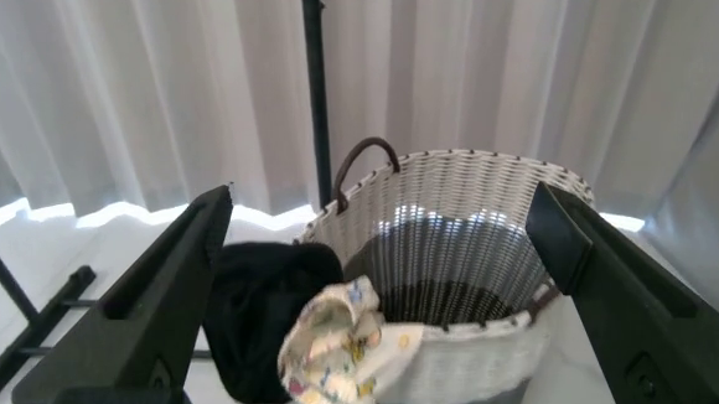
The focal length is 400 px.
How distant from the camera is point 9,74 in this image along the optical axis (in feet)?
3.73

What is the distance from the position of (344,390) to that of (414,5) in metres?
0.90

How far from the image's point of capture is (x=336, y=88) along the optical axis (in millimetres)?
1099

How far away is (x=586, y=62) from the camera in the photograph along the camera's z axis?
1.03m

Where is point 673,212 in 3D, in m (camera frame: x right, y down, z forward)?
(0.908, 0.030, 1.159)

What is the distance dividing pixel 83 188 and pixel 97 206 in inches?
3.00

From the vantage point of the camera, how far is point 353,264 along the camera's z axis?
68.0 cm

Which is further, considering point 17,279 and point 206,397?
point 17,279

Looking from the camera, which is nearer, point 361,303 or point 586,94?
point 361,303

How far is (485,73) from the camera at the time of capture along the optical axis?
3.501 ft

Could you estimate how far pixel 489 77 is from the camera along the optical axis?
3.517 ft

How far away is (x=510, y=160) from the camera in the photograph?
2.298ft

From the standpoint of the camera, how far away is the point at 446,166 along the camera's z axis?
702 mm

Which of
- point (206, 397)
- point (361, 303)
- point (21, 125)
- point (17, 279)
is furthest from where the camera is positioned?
point (21, 125)

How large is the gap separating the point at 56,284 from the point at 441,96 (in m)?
1.15

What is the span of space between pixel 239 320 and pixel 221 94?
36.27 inches

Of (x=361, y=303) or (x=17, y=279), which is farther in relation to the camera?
(x=17, y=279)

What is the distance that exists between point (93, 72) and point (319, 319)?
3.764ft

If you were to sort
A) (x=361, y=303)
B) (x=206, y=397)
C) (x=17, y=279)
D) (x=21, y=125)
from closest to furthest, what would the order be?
(x=361, y=303)
(x=206, y=397)
(x=17, y=279)
(x=21, y=125)

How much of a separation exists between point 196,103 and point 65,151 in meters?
0.47

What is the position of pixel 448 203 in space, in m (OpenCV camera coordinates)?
(0.165, 0.003, 0.749)

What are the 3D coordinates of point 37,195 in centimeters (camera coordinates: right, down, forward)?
(-110.2, -2.4, 133.3)

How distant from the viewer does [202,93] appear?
1.15 meters
